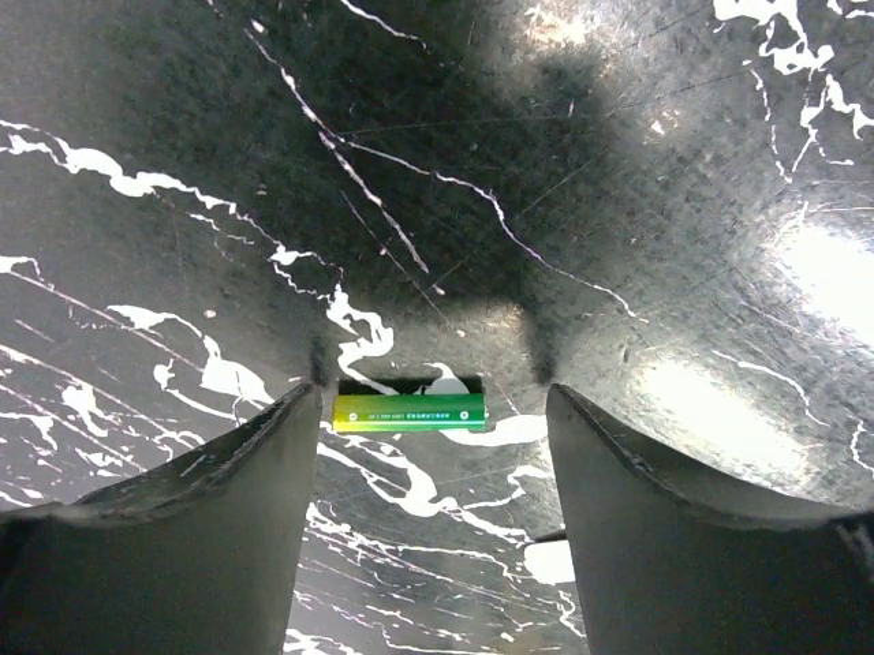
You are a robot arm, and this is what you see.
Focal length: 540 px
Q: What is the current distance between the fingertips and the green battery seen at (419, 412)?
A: approx 5 mm
